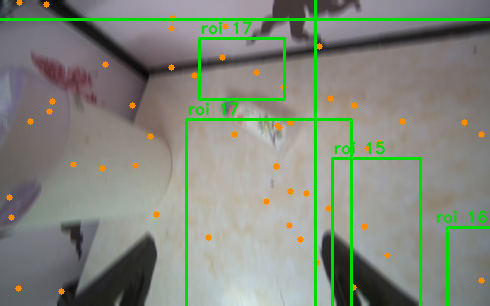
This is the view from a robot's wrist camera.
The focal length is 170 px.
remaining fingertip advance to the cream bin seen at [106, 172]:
21.0 cm
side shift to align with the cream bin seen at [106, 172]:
left: 24.6 cm
